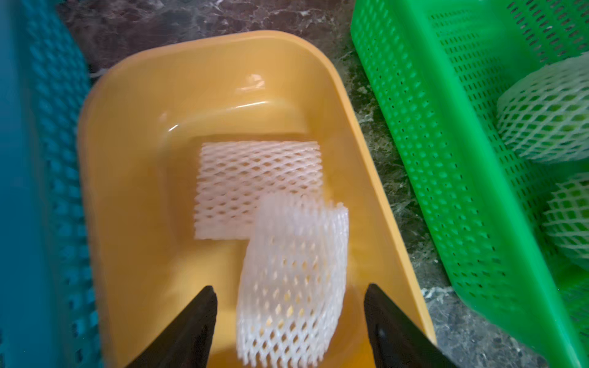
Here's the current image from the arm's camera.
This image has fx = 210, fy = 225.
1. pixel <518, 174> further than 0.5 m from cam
No
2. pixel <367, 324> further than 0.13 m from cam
No
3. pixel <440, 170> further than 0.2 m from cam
No
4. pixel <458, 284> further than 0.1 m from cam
Yes
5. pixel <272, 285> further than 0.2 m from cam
No
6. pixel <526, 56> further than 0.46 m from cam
No
